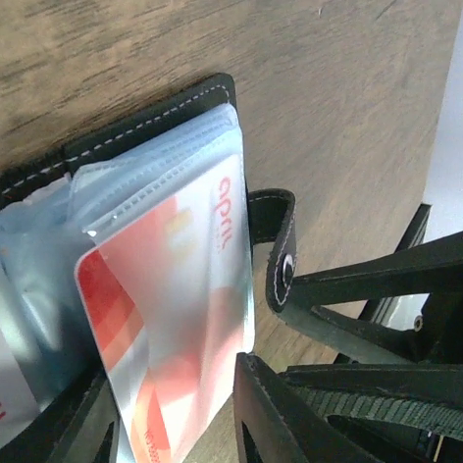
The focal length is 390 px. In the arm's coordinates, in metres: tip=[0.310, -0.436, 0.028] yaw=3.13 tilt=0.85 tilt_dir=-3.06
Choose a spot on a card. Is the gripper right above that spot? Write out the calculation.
Card: pixel (171, 295)
Spot straight below the gripper: (169, 374)
Gap right in the picture ≈ 0.000 m
Gap up in the picture ≈ 0.023 m
Picture right, in the arm's axes = (cos(yaw), sin(yaw)) = (cos(3.13), sin(3.13)) = (-1.000, 0.012)
Picture up, in the arm's axes = (-sin(yaw), cos(yaw)) = (-0.012, -1.000)
Move = gap right * picture right + gap up * picture up = 0.000 * (-1.000, 0.012) + 0.023 * (-0.012, -1.000) = (0.000, -0.023) m
New position = tip + move = (0.310, -0.436) + (0.000, -0.023) = (0.310, -0.459) m
Distance to move = sqrt(0.000^2 + (-0.023)^2) = 0.023 m
Lined up (within 0.02 m)? 0.023 >= 0.02, so no
